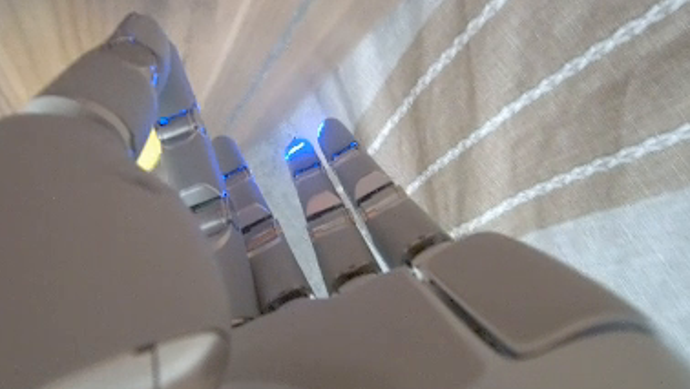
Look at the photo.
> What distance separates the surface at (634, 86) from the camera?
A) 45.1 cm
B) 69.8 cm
A
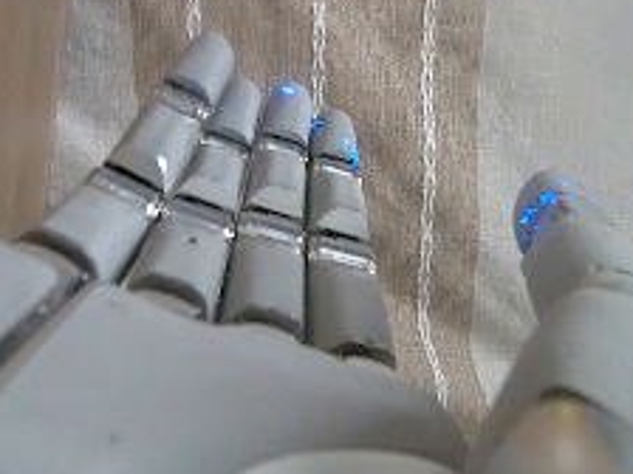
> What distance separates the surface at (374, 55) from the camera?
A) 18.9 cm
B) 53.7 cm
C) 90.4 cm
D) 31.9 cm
B
